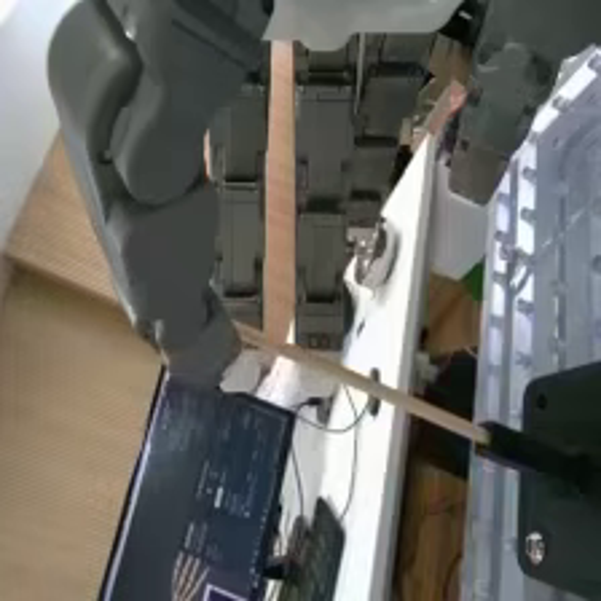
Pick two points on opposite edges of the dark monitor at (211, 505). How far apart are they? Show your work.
Real span ≈ 31.8 cm
Opposite edges: (132, 488), (276, 520)
Span in the image = √((276 − 132)² + (520 − 488)²) = 148 px
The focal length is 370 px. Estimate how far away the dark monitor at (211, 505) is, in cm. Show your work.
Depth = focal length × real span / span in the image = 370 × 31.8 / 148 = 79.5 cm
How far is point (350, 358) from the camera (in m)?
0.81
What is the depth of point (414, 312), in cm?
56.5
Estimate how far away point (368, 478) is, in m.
0.54
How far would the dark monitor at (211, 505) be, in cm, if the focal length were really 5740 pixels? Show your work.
Depth = focal length × real span / span in the image = 5740 × 31.8 / 148 = 1233.3 cm
